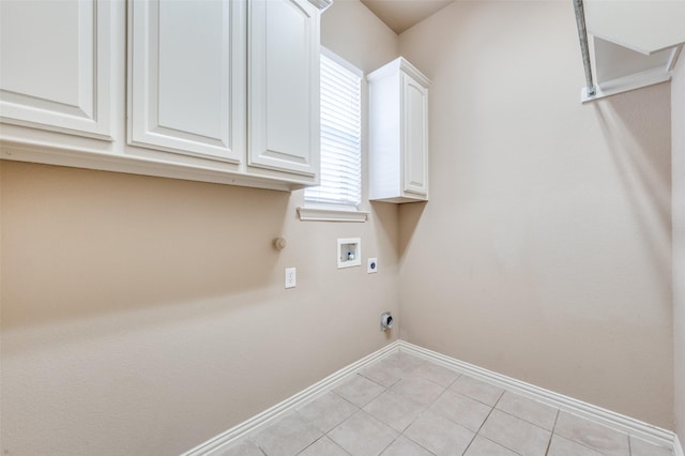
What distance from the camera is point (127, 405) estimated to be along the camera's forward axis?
3.90 feet

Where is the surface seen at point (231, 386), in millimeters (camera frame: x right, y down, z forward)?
(-596, 855, 1507)

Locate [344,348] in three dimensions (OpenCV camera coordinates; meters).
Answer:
(0.01, 0.92, 2.13)

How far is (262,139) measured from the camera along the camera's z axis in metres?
1.29

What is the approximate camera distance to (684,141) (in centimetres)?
124

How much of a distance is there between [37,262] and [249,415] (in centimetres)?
123

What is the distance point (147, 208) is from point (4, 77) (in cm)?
59

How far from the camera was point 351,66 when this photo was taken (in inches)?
87.0

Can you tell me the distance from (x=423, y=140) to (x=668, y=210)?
1516 millimetres

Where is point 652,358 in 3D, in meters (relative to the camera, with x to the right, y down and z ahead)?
(1.70, 0.71, 1.54)

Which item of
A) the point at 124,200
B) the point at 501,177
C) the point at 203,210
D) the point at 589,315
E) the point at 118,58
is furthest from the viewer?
the point at 501,177

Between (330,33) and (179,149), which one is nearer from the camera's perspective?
(179,149)

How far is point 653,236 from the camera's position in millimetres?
1531

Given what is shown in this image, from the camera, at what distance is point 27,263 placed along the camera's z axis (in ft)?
3.25

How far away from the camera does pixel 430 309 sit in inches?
96.0

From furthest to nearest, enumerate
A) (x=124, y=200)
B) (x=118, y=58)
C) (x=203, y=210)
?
(x=203, y=210)
(x=124, y=200)
(x=118, y=58)

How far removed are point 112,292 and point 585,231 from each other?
8.25 feet

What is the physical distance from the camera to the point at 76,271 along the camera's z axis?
1.08 m

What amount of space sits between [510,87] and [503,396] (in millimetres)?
2172

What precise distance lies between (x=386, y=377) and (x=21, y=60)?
2.45m

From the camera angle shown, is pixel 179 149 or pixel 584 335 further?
pixel 584 335

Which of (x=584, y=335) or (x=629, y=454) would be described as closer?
(x=629, y=454)

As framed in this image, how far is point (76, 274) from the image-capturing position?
3.54ft
